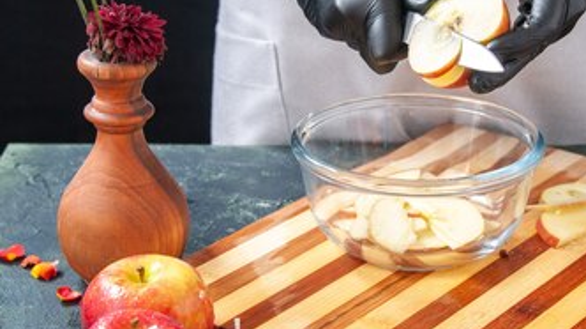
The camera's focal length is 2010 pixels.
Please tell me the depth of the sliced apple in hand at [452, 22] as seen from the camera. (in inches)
That's 55.4 in.

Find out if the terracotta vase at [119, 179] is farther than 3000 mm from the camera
nope

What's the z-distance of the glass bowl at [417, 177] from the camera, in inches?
57.4 in, roughly.

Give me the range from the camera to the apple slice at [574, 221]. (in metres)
About 1.448 m.

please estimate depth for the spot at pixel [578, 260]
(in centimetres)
140.8 cm or so.

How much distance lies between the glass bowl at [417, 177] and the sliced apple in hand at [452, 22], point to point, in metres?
The distance is about 0.124 m.

